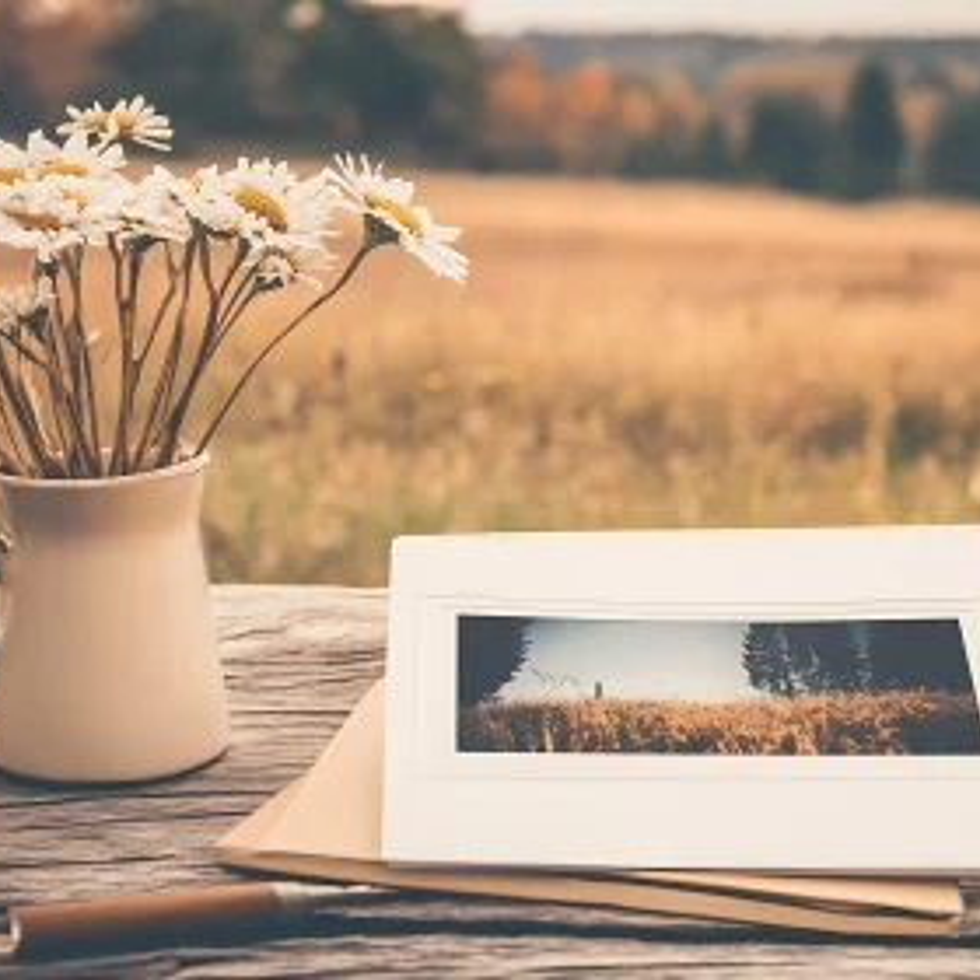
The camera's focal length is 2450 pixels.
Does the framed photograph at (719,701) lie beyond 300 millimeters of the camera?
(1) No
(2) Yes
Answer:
(2)
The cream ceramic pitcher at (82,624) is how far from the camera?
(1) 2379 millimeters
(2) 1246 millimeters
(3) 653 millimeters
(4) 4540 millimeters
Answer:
(3)
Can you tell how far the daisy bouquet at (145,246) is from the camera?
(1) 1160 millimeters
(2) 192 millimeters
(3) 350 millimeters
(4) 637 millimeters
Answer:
(4)
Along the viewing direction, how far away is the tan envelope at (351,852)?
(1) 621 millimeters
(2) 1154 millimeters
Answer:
(1)
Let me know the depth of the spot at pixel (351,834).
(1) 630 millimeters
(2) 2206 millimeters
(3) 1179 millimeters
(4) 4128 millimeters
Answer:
(1)
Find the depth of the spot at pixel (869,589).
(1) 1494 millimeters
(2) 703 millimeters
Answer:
(2)
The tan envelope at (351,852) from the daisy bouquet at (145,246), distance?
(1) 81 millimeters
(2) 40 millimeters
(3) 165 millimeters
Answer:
(3)
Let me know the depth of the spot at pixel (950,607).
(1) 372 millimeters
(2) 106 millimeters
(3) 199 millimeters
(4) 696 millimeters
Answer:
(4)
